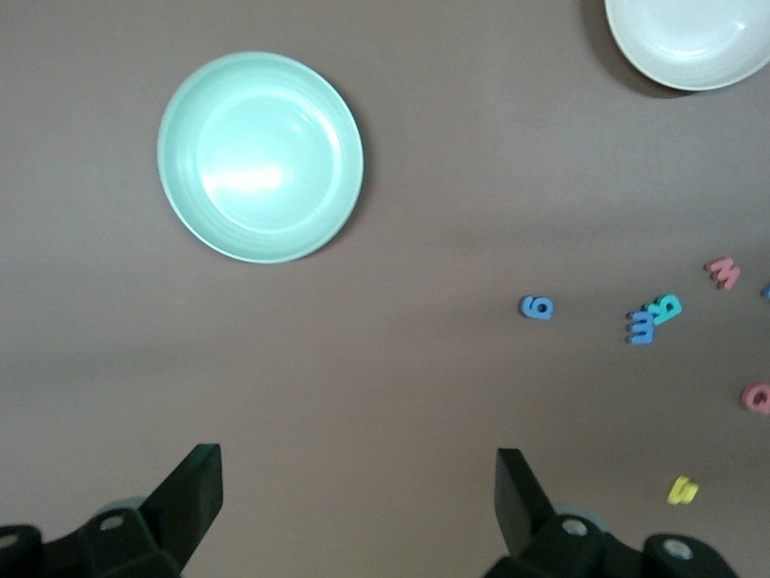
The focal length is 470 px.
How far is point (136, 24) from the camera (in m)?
0.45
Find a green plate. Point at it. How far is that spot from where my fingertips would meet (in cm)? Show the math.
Where the fingertips would meet: pixel (359, 470), depth: about 16.4 cm
Green plate: pixel (261, 158), depth: about 47.5 cm
Ahead = object depth - fingertip depth = 47.5 - 16.4 = 31.1 cm
Right of the fingertips: about -12.0 cm
Down from the fingertips: about -20.1 cm
Total distance = sqrt(ahead^2 + right^2 + down^2) = sqrt(31.1^2 + (-12.0)^2 + (-20.1)^2) = 38.9 cm
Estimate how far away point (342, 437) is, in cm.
54.1
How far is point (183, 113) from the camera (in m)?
0.45
